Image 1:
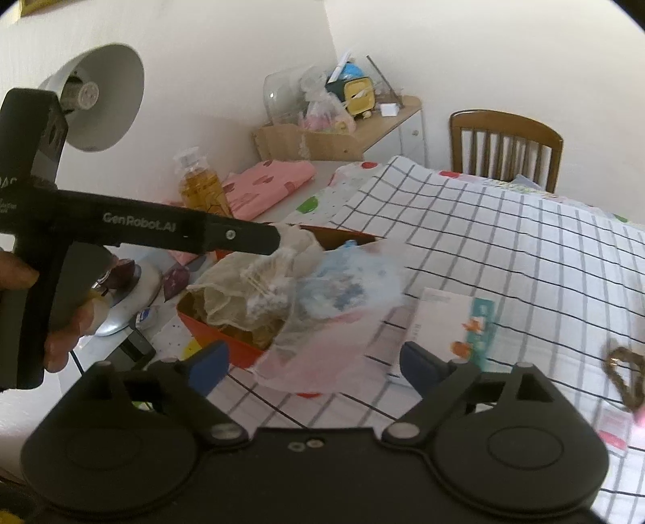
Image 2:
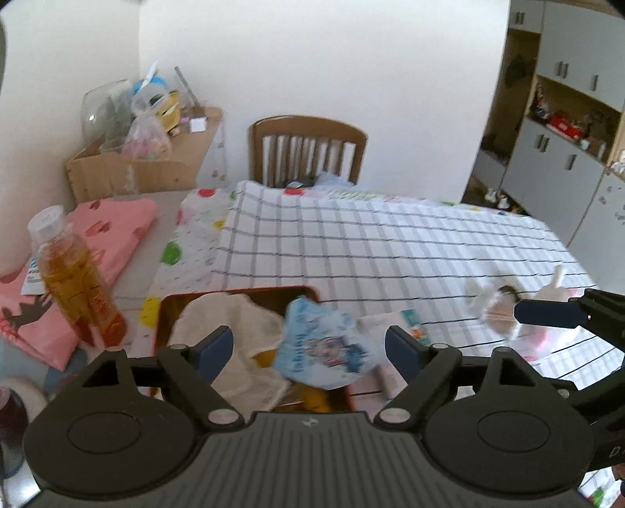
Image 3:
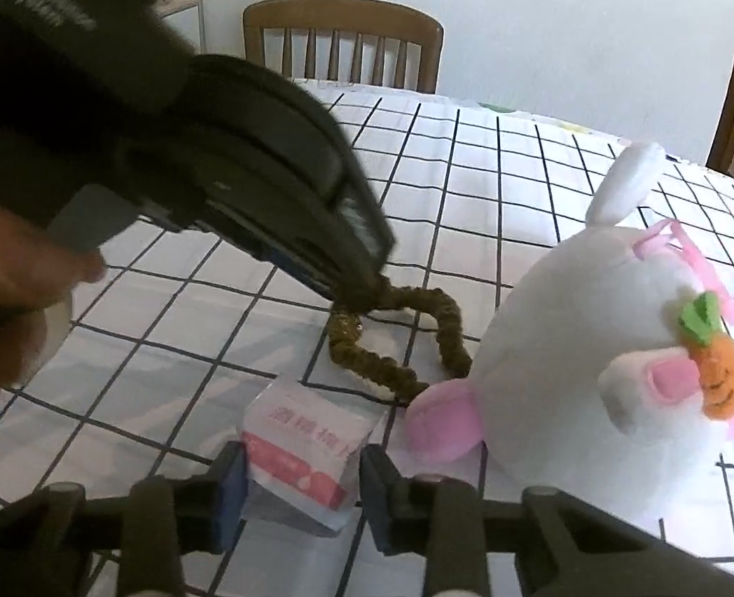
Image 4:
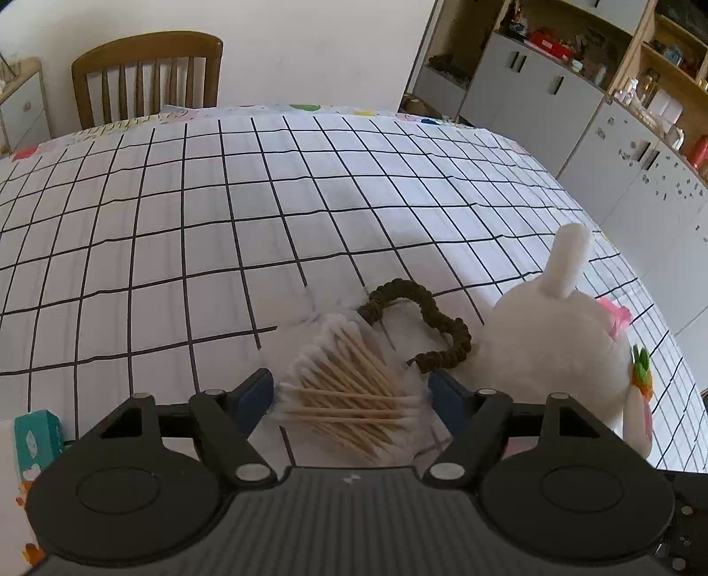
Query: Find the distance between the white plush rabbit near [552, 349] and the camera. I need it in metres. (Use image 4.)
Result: 0.140
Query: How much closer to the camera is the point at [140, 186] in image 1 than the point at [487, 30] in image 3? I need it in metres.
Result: 0.444
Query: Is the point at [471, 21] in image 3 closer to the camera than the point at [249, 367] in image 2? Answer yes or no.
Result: No.
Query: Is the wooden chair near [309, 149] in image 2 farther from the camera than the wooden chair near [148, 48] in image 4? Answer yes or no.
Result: Yes.
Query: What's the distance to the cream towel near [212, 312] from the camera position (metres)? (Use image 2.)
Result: 0.277
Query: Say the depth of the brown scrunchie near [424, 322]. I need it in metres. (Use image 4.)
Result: 0.217
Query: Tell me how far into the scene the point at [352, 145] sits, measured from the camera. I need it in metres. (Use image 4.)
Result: 0.339
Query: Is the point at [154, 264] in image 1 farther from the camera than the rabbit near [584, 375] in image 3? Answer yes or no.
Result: Yes.
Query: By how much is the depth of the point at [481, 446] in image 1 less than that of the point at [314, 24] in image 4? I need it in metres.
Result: 0.739
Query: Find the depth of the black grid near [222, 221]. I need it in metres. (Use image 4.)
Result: 0.230
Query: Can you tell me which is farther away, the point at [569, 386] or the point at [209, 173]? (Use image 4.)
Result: point at [209, 173]
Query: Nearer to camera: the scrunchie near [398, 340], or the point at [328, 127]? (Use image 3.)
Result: point at [328, 127]
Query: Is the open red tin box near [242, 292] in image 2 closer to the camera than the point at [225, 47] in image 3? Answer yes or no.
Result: Yes.
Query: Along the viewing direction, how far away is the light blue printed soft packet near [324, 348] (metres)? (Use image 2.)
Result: 0.270
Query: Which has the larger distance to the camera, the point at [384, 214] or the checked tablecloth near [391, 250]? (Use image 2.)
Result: point at [384, 214]
